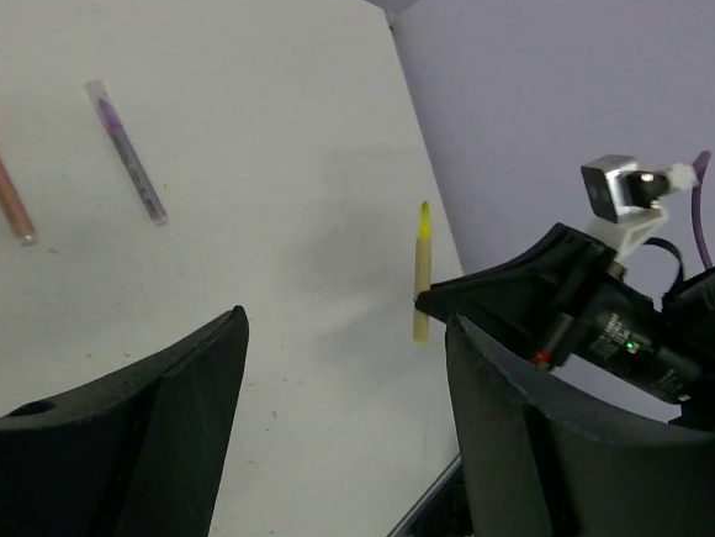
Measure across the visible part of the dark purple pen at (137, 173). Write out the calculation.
True span: about 12.4 cm
Edges: (91, 81), (163, 224)
Span in the image = sqrt((163 - 91)^2 + (224 - 81)^2) = 160 px
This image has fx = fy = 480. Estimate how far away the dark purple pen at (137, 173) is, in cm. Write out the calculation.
Distance = focal length * true span / span in the image = 480 * 12.4 / 160 = 37.2 cm
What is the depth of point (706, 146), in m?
0.65
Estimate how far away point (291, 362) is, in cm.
47.3
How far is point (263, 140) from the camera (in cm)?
51.4
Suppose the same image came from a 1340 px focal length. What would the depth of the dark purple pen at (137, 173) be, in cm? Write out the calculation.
Distance = focal length * true span / span in the image = 1340 * 12.4 / 160 = 103.8 cm
